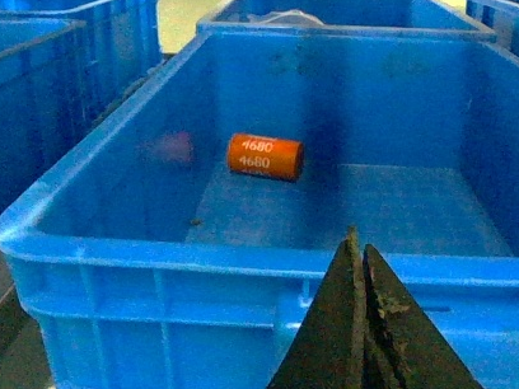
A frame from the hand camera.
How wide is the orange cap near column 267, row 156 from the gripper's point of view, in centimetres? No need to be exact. I'd say 4 cm.
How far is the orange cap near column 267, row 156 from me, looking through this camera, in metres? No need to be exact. It's about 0.57 m away.
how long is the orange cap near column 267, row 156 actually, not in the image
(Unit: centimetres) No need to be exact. Somewhere around 8 cm.
